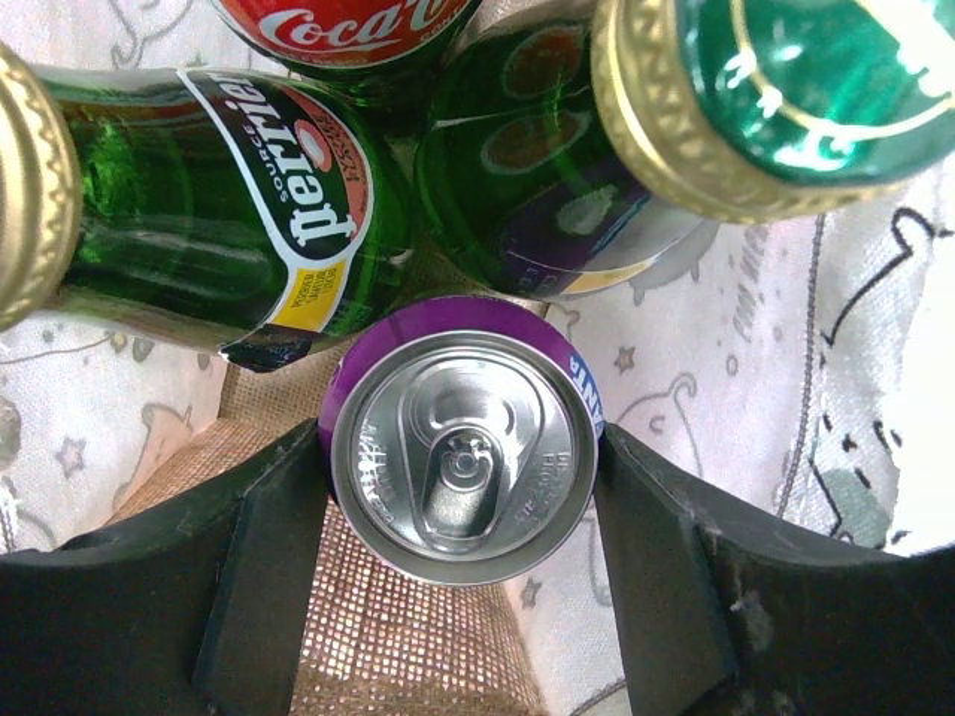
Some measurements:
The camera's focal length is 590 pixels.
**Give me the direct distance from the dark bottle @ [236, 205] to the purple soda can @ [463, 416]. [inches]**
2 in

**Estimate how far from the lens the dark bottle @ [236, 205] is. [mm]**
88 mm

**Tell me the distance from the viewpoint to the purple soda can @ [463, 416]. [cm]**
11 cm

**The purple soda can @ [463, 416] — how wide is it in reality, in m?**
0.05 m

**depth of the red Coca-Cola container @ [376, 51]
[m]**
0.09 m

